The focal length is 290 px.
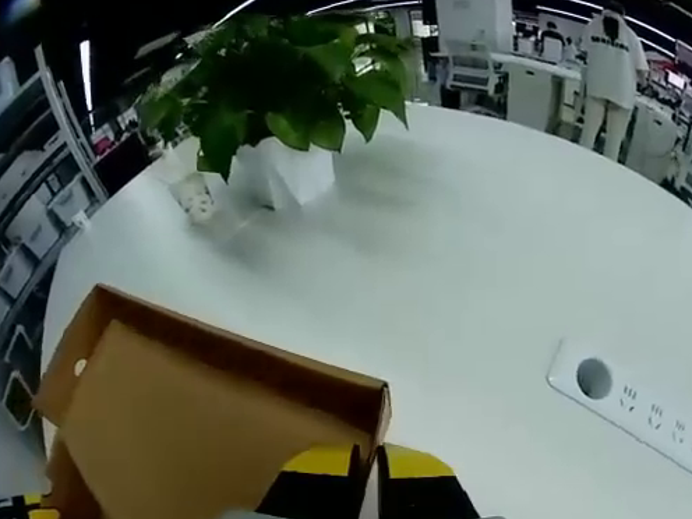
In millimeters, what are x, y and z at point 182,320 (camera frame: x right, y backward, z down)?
(-98, -154, 32)

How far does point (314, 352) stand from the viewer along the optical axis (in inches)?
10.34

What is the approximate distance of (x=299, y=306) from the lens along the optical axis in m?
0.308

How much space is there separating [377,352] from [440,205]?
232 mm

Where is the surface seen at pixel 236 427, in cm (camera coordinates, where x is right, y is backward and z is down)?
(-6.4, -13.7, 9.1)

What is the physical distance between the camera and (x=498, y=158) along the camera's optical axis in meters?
0.472

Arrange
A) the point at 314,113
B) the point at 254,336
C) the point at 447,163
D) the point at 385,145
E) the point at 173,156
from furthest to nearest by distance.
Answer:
the point at 173,156, the point at 385,145, the point at 447,163, the point at 314,113, the point at 254,336

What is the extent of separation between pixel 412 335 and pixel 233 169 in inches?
23.76

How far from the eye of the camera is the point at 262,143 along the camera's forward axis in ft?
1.161

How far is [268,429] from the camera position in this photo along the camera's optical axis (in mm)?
134

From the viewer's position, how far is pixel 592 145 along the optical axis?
64.02 inches

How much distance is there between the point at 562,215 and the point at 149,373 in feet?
1.657

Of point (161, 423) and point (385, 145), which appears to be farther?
point (385, 145)

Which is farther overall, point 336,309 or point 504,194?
point 504,194

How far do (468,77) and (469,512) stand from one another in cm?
310.2

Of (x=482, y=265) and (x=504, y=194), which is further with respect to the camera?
(x=504, y=194)

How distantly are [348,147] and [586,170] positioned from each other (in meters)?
0.493

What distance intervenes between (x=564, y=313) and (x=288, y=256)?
32.6 cm

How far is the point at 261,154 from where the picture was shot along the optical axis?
37.1cm

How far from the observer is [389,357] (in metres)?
0.243

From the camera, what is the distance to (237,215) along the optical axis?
48.5cm

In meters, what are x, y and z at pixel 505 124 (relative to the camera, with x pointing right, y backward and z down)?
(0.382, -0.604, -0.355)

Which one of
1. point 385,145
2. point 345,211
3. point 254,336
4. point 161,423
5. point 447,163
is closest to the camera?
point 161,423
